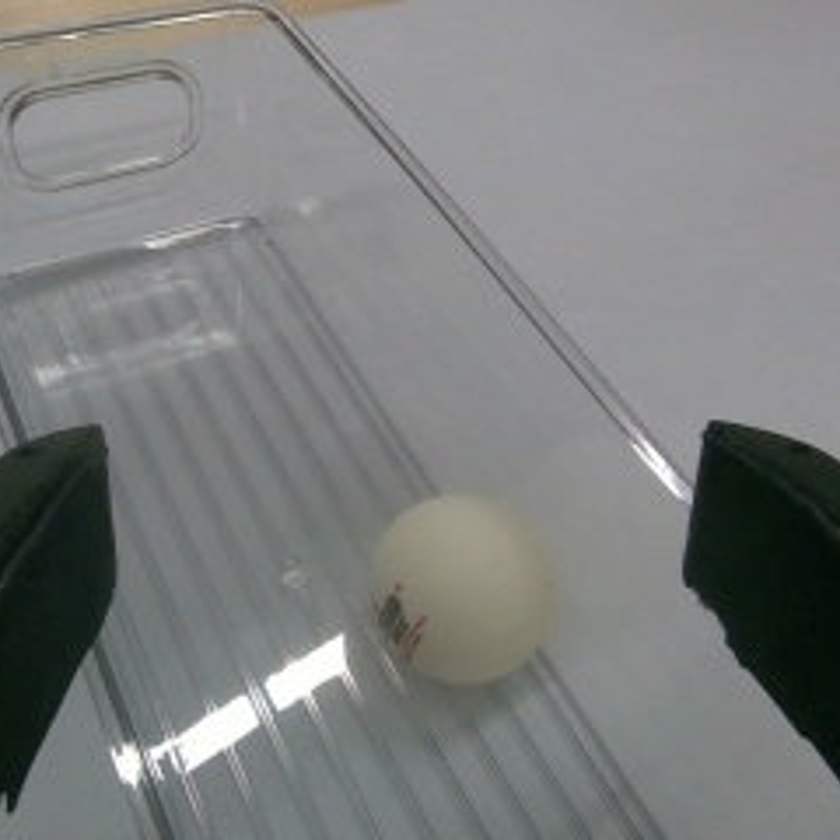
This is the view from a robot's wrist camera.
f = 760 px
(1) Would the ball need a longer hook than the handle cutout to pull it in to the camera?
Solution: no
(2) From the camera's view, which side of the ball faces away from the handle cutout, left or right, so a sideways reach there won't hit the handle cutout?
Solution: right
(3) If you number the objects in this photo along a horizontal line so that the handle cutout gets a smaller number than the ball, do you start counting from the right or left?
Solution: left
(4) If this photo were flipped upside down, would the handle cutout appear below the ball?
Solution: yes
